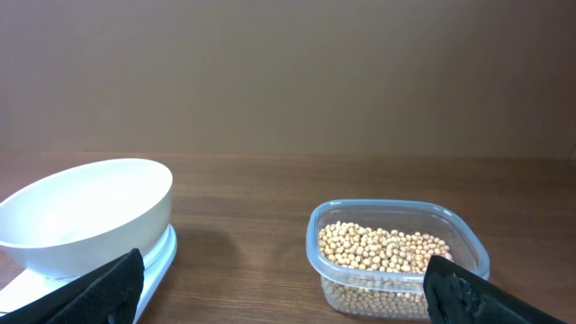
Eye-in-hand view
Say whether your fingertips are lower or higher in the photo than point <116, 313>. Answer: Higher
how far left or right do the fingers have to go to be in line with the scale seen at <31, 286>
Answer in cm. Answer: Left 26.5cm
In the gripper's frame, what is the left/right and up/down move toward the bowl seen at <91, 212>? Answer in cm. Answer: Left 24.5cm / down 13.8cm
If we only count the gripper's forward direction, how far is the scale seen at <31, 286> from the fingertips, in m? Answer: 0.146m
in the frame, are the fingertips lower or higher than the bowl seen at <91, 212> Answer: Lower
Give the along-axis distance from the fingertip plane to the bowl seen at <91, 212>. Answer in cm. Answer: 23.0cm
